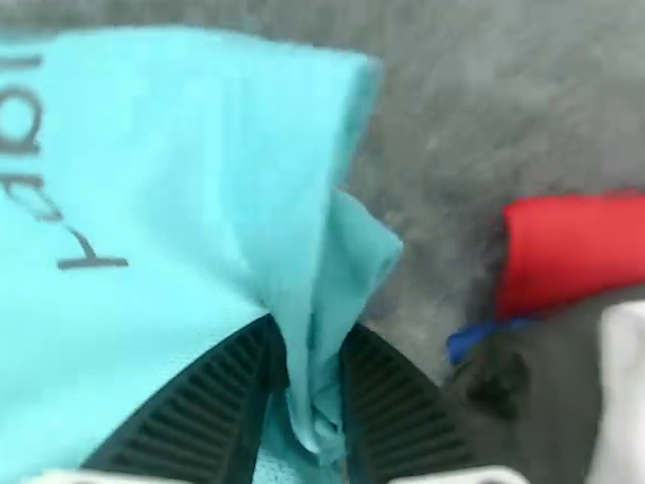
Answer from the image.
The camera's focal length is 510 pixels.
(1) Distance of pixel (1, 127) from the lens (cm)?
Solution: 12.7 centimeters from the camera.
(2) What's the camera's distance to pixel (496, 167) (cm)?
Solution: Looks like 14.5 centimeters.
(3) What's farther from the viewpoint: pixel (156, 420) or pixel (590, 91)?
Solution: Pixel (590, 91) is deeper.
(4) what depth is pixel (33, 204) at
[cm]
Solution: Somewhere near 13.2 centimeters.
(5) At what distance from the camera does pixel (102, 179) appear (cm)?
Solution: Close to 13.1 centimeters.
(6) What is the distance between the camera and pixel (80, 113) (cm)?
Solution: Roughly 12.7 centimeters.
